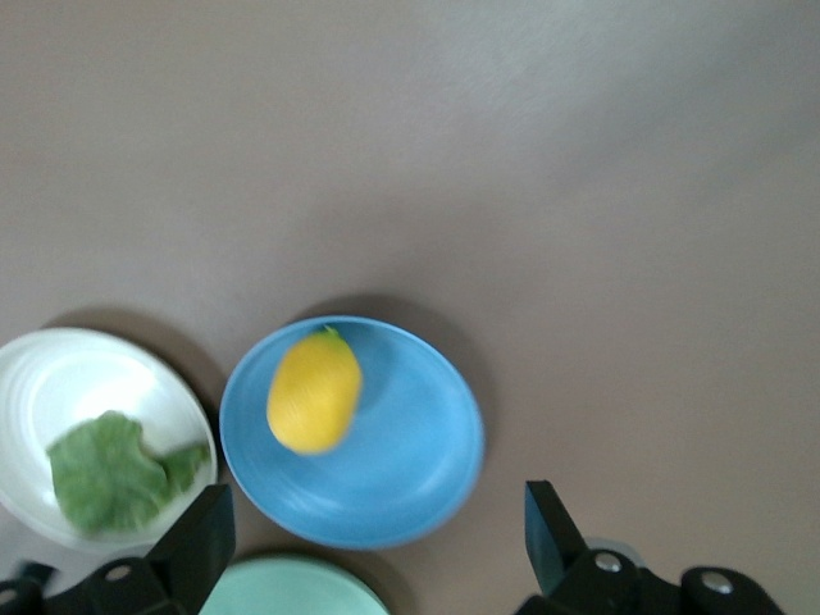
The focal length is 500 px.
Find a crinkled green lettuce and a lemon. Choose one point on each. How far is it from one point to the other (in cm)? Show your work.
Crinkled green lettuce: pixel (112, 486), depth ≈ 41.4 cm
Lemon: pixel (317, 378), depth ≈ 33.7 cm
Gap across the image ≈ 21.4 cm
Depth gap = 41.4 - 33.7 = 7.7 cm
Straight-line distance = √(gap across the image² + depth gap²) = √(21.4² + 7.7²) = 22.7 cm
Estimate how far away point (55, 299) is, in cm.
39.6
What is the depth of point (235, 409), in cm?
39.2
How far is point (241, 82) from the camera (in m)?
0.338
